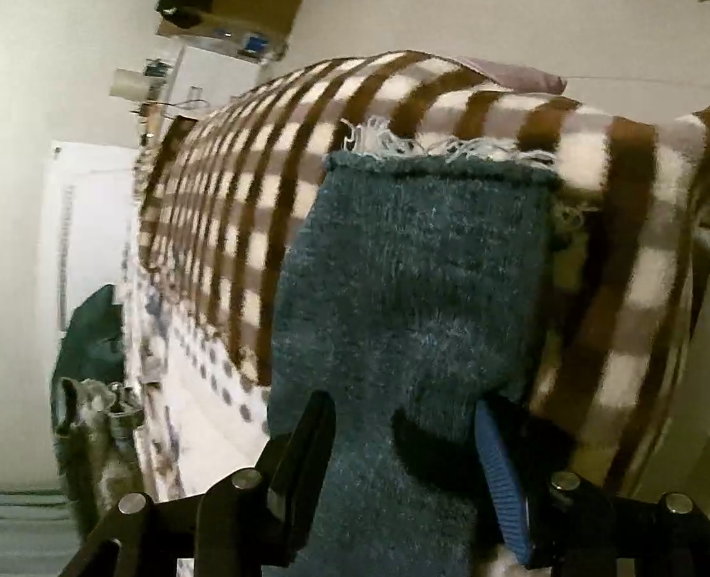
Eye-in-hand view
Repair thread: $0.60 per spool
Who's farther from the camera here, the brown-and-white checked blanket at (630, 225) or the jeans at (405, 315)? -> The jeans
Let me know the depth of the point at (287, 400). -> Approx. 13.7 cm
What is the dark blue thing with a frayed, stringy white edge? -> It is a piece of denim that looks like the leg of a pair of jeans.
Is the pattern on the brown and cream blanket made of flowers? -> No, the brown and cream blanket has a checked pattern, not flowers.
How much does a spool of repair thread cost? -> $0.60 per spool.
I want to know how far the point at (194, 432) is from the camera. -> Approx. 24.4 cm
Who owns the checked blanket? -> The photo can't tell.
